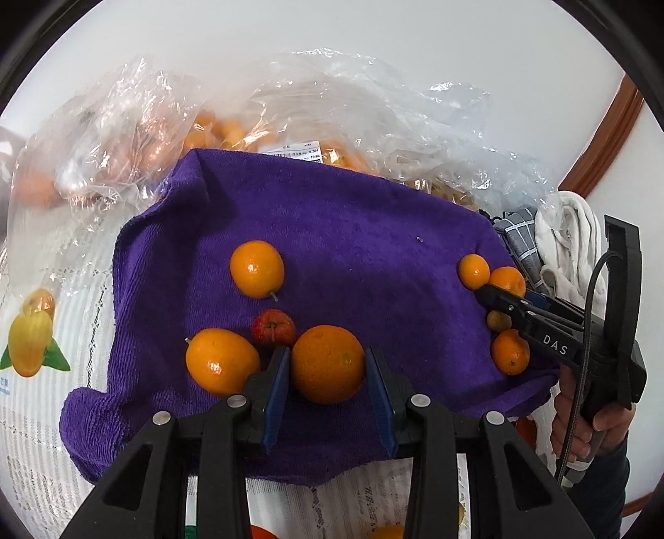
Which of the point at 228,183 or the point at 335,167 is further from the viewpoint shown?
the point at 335,167

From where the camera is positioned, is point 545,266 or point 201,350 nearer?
point 201,350

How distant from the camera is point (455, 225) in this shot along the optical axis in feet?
0.834

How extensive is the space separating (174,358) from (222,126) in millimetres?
195

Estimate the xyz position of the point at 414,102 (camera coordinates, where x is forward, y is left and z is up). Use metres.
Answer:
(0.210, -0.093, 0.200)

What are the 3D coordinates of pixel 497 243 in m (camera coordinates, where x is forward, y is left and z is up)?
(0.248, -0.198, 0.052)

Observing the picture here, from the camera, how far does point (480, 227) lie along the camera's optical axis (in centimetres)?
25.9

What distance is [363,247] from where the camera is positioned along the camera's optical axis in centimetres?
20.3

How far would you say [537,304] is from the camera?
0.612 feet

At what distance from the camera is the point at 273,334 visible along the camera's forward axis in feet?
0.403

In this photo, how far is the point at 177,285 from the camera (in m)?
0.129

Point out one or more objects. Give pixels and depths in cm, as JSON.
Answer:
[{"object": "purple towel", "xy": [332, 232], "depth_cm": 20.1}, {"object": "small red fruit", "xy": [274, 327], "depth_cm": 12.4}, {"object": "orange", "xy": [327, 363], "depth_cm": 10.6}]

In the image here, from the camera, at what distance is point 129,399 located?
70mm

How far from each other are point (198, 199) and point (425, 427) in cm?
16.7

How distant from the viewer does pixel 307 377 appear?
106 millimetres

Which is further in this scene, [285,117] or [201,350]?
[285,117]

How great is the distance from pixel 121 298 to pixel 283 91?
20.5 centimetres

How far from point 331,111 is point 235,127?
91mm
